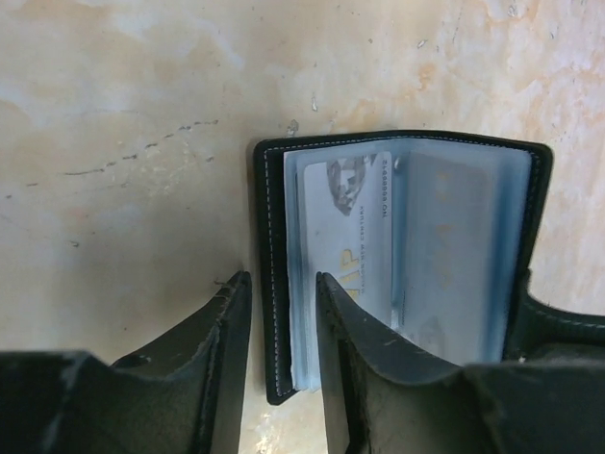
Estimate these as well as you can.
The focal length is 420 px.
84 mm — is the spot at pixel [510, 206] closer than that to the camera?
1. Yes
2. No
2. No
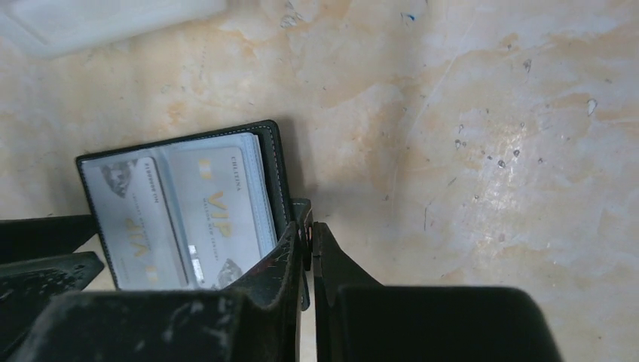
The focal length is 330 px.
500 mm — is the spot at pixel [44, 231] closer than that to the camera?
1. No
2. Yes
2. Yes
